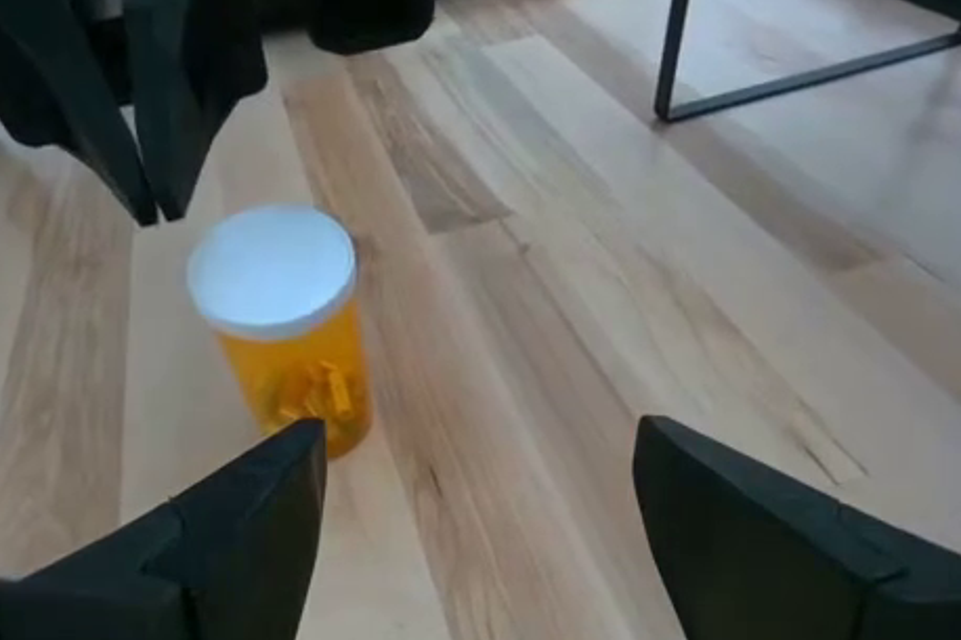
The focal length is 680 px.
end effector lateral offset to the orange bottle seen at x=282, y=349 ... 1.9 inches to the left
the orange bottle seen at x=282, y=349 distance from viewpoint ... 7.3 inches
